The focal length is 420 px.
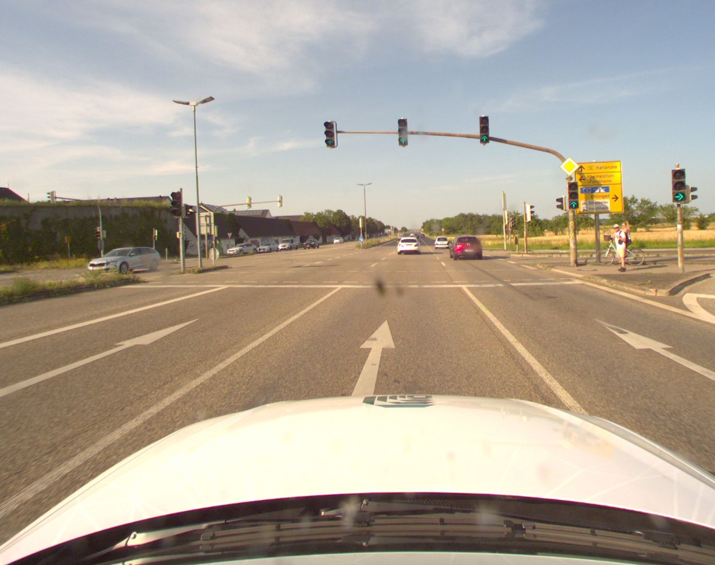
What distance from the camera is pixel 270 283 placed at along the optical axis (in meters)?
15.3

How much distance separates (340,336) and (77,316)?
19.0ft

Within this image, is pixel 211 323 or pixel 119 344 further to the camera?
pixel 211 323

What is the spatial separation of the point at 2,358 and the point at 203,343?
7.96 feet

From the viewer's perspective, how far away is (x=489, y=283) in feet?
45.1

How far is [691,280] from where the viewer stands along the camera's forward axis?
11.5 metres

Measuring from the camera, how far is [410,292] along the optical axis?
12.0 meters

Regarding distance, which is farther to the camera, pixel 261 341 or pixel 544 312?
pixel 544 312

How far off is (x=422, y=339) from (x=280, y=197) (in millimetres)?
39042

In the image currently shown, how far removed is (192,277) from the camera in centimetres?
1822

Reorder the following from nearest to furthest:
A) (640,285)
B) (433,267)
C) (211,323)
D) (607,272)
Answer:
(211,323), (640,285), (607,272), (433,267)

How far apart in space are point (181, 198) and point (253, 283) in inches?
286

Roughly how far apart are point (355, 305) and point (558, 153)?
41.3ft

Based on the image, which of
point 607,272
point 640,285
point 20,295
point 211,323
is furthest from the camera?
point 607,272

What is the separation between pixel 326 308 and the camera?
31.6 ft

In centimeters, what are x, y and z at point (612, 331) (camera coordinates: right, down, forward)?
(407, 77, 658)

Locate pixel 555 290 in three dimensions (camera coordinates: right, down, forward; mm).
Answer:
(5436, 215, 11322)

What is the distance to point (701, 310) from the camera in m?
7.96

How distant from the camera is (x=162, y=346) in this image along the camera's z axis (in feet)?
21.3

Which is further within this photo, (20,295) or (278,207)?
(278,207)

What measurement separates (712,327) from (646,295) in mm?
3335

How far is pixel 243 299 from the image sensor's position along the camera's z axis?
11.3 meters

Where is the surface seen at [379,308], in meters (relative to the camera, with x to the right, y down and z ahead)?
(0.50, 0.54, 9.39)
